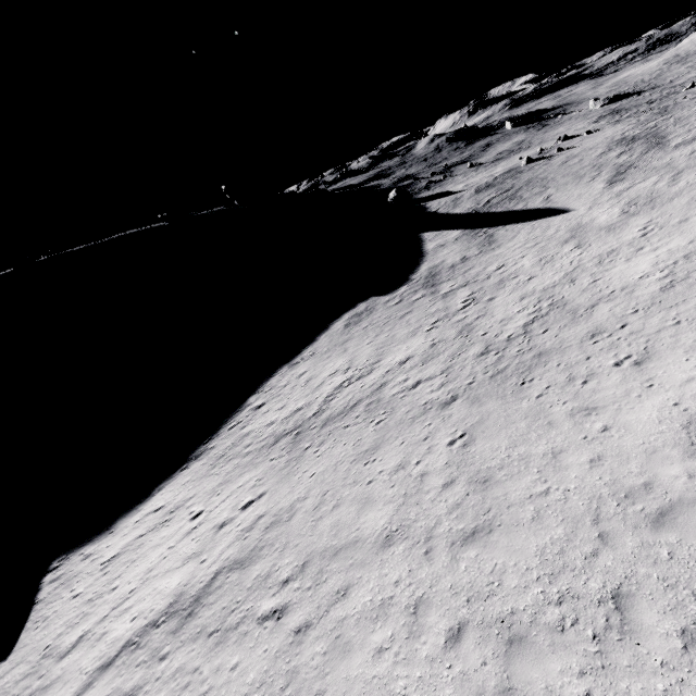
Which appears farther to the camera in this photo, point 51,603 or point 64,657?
point 51,603

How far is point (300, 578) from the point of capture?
10.8 m

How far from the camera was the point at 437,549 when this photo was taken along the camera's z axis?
9430mm

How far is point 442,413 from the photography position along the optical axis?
14539 mm

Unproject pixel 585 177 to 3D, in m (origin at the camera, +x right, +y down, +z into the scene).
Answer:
(24.82, -17.77, 36.34)

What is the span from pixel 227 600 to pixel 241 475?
719 cm

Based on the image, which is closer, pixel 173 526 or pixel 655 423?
pixel 655 423

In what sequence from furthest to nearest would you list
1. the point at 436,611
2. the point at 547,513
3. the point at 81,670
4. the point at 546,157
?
1. the point at 546,157
2. the point at 81,670
3. the point at 547,513
4. the point at 436,611

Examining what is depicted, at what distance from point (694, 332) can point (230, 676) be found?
18.1 m

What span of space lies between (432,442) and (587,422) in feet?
16.7

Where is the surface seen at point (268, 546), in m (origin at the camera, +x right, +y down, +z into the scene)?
(-2.92, 7.26, 12.73)

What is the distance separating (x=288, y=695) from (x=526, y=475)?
321 inches

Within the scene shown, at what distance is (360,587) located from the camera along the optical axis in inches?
376

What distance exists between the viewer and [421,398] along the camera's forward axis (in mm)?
16266

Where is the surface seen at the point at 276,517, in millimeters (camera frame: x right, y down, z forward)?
(-2856, 6780, 13953)

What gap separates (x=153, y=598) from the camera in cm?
1343

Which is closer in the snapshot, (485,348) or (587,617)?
(587,617)

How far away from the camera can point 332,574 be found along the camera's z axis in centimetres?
1032

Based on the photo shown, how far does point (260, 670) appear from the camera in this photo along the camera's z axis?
8883 millimetres

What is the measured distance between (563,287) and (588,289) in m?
1.62

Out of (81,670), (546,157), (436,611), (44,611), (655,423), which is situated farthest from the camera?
(546,157)

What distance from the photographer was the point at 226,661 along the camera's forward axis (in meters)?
9.59

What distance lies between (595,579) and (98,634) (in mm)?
16931
